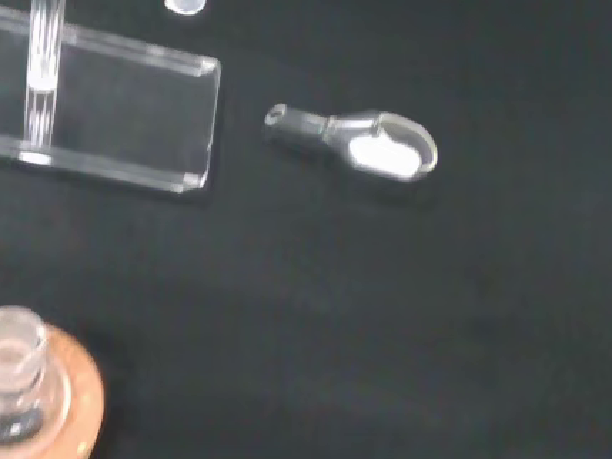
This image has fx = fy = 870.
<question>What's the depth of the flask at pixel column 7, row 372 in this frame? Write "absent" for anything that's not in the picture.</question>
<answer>Around 12.4 inches.</answer>
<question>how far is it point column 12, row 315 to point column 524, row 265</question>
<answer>Around 12.5 inches.</answer>
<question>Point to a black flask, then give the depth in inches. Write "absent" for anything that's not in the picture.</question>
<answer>absent</answer>
